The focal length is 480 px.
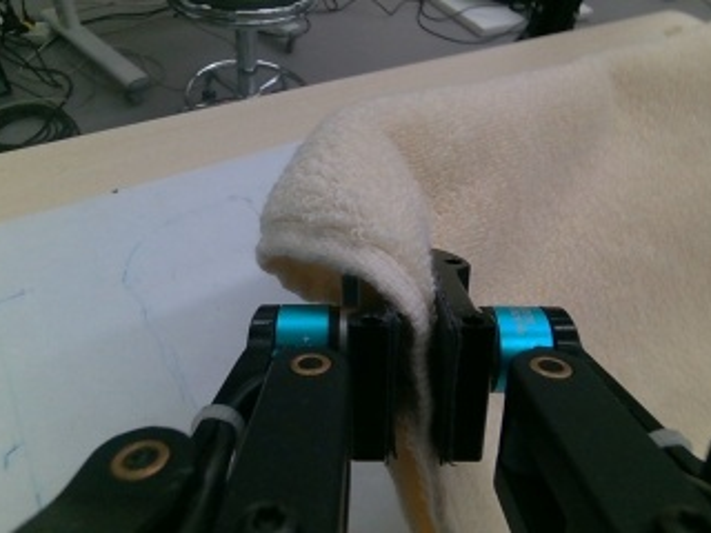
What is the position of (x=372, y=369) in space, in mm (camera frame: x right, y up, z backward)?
(3, -18, -85)

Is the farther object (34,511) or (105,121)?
(105,121)

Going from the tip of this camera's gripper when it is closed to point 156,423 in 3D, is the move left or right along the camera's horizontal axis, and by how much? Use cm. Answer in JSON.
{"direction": "left", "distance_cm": 8.2}

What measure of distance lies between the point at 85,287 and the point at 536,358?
19.8 centimetres

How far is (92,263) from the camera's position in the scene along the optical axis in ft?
0.714

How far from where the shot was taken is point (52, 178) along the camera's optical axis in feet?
0.852

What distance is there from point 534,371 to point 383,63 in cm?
168.7

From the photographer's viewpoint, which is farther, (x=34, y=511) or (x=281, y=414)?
(x=34, y=511)

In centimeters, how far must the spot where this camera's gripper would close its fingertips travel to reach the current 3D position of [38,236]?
19.3

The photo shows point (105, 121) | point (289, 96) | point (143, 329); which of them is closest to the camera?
point (143, 329)

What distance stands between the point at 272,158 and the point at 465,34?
1821 mm

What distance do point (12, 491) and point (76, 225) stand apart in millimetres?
122

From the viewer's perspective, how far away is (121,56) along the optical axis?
4.545ft

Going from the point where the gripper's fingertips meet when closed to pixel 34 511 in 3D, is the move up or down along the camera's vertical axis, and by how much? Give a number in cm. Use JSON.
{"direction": "down", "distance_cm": 7.1}

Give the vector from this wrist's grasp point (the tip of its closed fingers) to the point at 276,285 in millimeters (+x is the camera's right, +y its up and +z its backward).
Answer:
(-45, -1, -109)

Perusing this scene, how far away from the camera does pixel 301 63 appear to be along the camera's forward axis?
1.540 metres

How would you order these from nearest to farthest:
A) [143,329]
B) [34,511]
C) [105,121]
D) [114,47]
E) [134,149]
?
[34,511] → [143,329] → [134,149] → [105,121] → [114,47]

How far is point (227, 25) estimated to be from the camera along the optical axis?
963 millimetres

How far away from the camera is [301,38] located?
164.5cm

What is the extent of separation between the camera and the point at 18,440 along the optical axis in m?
0.165

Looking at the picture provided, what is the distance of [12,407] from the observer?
172 mm

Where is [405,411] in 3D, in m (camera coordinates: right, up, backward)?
(0.009, -0.027, -0.091)

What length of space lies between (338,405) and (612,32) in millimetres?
586

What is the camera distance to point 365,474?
17.3cm

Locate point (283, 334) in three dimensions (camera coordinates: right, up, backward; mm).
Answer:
(-13, -12, -87)

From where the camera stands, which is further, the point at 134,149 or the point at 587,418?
the point at 134,149

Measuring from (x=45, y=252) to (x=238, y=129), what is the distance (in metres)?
0.140
